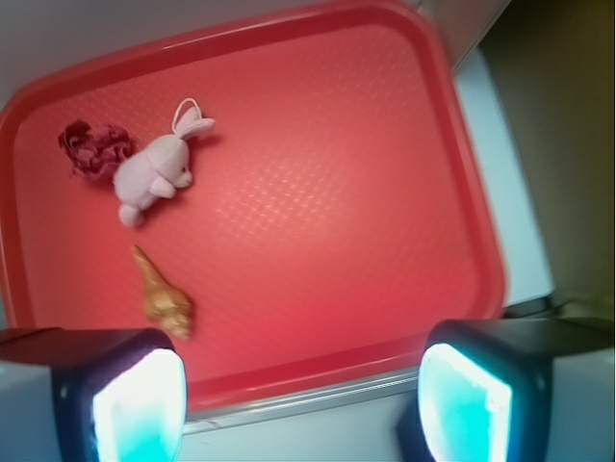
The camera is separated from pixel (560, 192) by 9 inches.
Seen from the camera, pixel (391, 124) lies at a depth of 10 inches.
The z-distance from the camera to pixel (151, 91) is 11 inches.
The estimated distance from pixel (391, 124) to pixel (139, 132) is 9 inches.
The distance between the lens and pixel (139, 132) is 11 inches.
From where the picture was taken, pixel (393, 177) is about 10 inches away.
